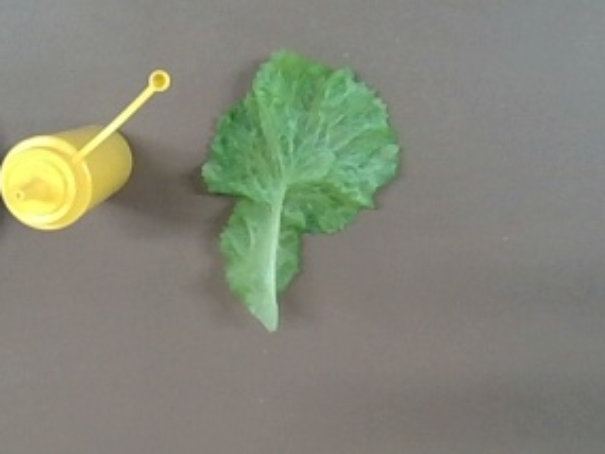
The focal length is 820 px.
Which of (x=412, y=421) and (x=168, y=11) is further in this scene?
(x=412, y=421)

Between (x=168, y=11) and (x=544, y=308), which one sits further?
(x=544, y=308)

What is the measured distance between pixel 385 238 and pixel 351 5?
0.15 meters

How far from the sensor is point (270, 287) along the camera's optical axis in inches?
20.63

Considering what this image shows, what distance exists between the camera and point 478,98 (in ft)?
1.80

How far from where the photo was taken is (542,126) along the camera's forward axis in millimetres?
554

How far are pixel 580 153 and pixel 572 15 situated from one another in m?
0.09

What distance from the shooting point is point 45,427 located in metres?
0.57

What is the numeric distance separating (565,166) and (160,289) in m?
0.28

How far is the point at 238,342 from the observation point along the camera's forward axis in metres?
0.57

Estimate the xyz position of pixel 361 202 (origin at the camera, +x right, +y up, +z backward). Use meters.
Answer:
(0.037, 0.015, -0.543)

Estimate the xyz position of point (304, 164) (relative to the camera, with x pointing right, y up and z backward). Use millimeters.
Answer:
(0, 39, -529)

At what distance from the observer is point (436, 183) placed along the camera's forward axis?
1.826 ft

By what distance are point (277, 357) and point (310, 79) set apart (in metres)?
0.19

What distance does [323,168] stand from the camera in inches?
20.92

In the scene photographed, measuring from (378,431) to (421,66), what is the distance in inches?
9.85

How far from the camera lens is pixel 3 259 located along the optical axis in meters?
0.55

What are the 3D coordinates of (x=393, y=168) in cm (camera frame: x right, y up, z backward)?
(5.7, 3.7, -54.7)

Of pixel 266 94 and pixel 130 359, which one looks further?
pixel 130 359

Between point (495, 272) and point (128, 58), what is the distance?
0.923 ft

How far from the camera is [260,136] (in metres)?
0.54
